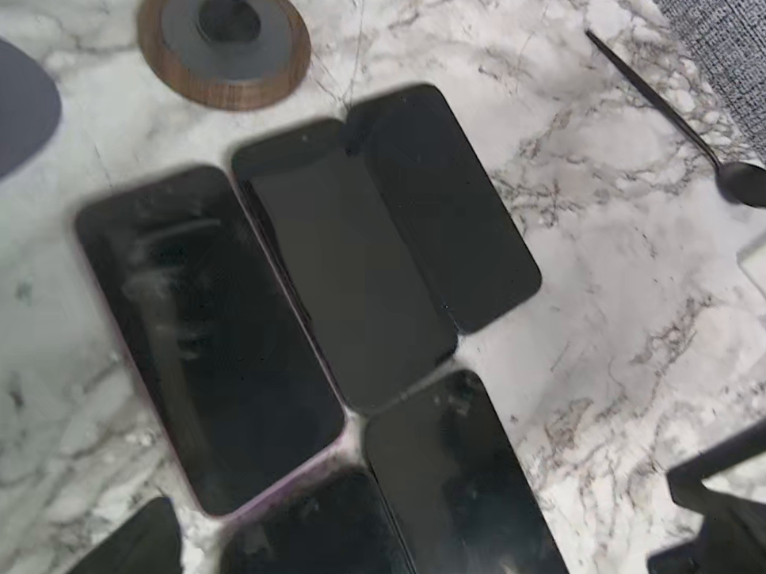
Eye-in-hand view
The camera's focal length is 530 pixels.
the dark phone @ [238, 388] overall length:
143 mm
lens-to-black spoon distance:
440 mm
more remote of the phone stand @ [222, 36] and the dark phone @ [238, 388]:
the phone stand
